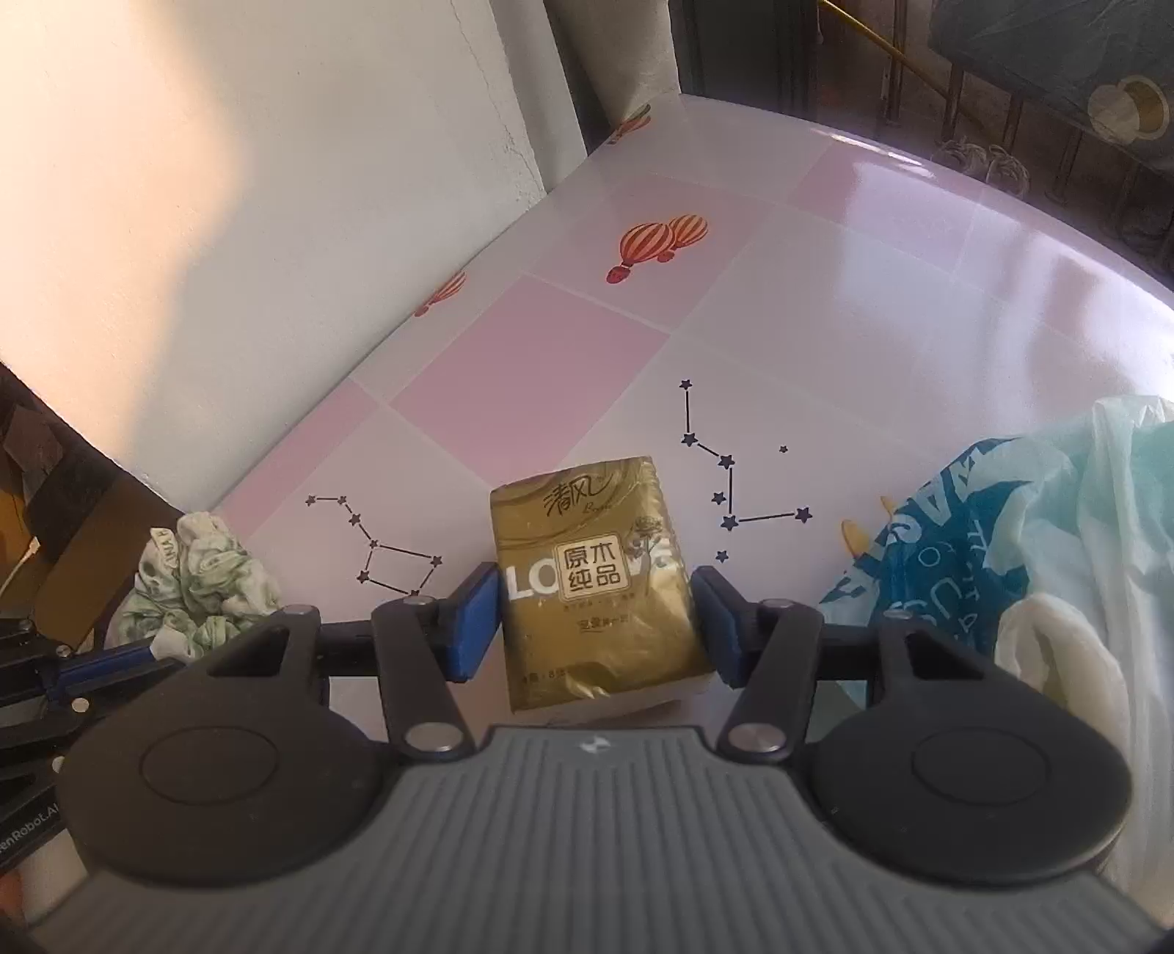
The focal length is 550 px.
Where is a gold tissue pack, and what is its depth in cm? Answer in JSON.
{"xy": [594, 557], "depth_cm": 12.7}
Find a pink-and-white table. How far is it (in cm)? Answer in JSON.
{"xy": [880, 293], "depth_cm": 22.5}
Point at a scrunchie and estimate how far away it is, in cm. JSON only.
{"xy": [197, 579], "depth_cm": 19.0}
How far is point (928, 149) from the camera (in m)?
0.92
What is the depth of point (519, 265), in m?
0.28
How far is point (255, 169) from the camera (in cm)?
18.1
